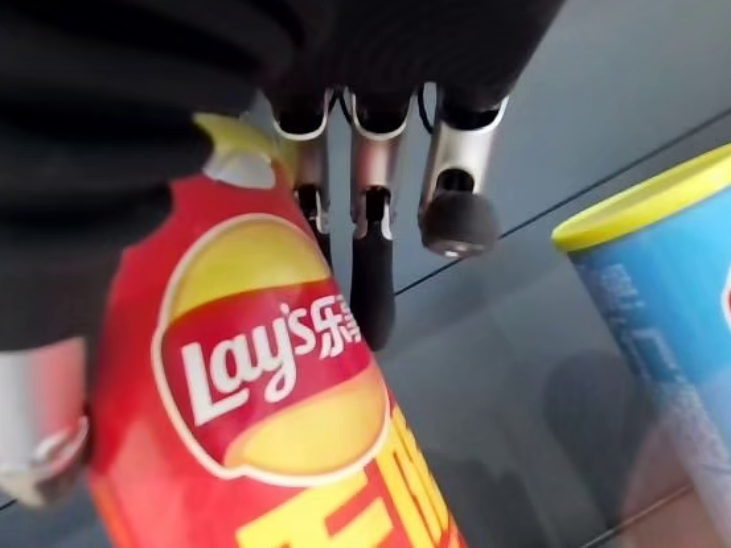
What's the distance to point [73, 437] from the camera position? approx. 2.8 in
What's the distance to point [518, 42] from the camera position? approx. 2.8 in
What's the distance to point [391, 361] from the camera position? approx. 11.7 in
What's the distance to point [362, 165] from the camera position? approx. 5.6 in
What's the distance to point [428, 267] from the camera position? approx. 12.2 in
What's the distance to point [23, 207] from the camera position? approx. 1.8 in
